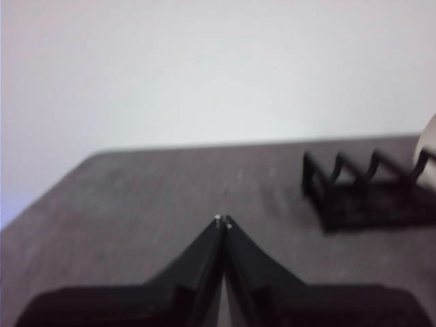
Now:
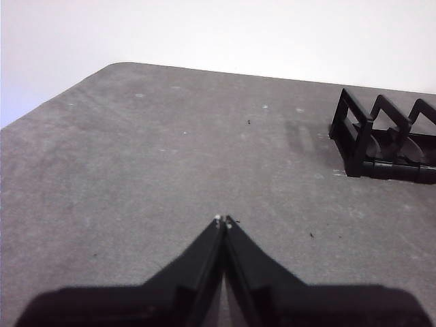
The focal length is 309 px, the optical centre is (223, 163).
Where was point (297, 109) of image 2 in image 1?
[269, 173]
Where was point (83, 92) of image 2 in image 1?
[63, 189]
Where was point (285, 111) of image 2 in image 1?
[258, 176]
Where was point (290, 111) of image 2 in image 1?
[263, 176]
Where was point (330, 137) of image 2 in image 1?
[303, 197]
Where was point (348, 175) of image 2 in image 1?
[325, 233]
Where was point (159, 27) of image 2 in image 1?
[131, 117]
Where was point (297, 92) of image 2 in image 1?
[267, 156]
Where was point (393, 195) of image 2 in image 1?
[370, 247]
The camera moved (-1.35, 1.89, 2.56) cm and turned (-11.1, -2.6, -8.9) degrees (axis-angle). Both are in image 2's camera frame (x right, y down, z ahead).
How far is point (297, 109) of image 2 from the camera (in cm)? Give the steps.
Same point in image 1: (269, 173)
Lens distortion: small
With the camera's turn undone = (269, 173) rotated by (11.1, 2.6, 8.9) degrees = (287, 121)
Parallax in y = 121 - 109 = 12 px
Pixels from centre = 121 - 163 = -42 px
Depth = (focal length * move down - pixels from centre * move ahead) / parallax = (309 * 1.89 - (-42) * 2.56) / 12 = (584.01 - (-107.52)) / 12 = 691.53 / 12 = 57.6 cm
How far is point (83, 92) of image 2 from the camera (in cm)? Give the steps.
Same point in image 1: (63, 189)
Lens distortion: small
With the camera's turn undone = (63, 189) rotated by (11.1, 2.6, 8.9) degrees = (81, 105)
Parallax in y = 105 - 92 = 13 px
Pixels from centre = 105 - 163 = -58 px
Depth = (focal length * move down - pixels from centre * move ahead) / parallax = (309 * 1.89 - (-58) * 2.56) / 13 = (584.01 - (-148.48)) / 13 = 732.49 / 13 = 56.3 cm
